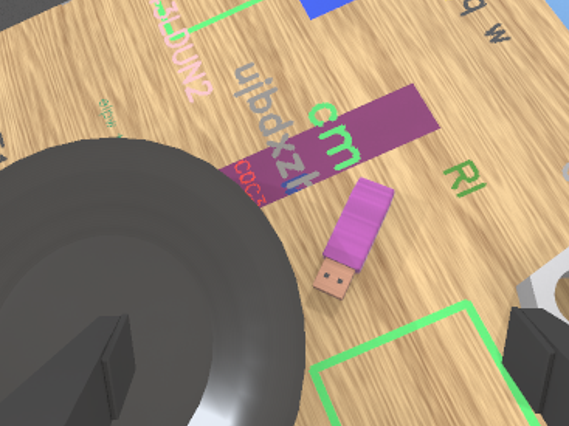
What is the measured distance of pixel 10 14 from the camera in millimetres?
1168

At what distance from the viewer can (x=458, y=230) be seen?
0.204m

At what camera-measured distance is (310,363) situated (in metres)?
0.194

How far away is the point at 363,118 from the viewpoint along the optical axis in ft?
0.738

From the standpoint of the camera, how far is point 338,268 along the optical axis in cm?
19.9

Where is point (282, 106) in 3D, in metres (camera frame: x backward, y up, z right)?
(-0.232, 0.046, -0.001)

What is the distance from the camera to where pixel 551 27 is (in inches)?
8.99

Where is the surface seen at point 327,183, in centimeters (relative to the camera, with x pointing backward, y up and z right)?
(-21.7, 1.2, 1.7)

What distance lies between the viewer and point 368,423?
18.5 centimetres

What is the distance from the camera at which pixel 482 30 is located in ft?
0.761
